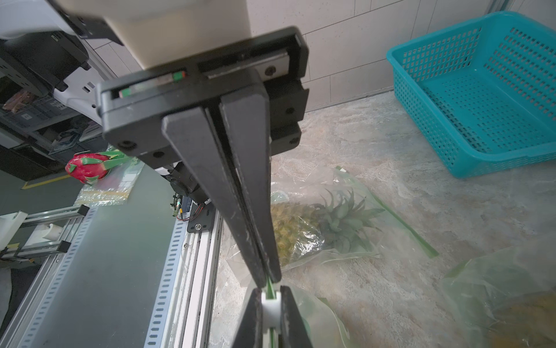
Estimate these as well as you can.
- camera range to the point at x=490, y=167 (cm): 33.8
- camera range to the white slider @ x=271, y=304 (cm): 8.1
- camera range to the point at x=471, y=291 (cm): 23.7
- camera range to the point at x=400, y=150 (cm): 45.5
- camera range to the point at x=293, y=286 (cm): 37.4
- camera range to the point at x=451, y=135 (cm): 32.5
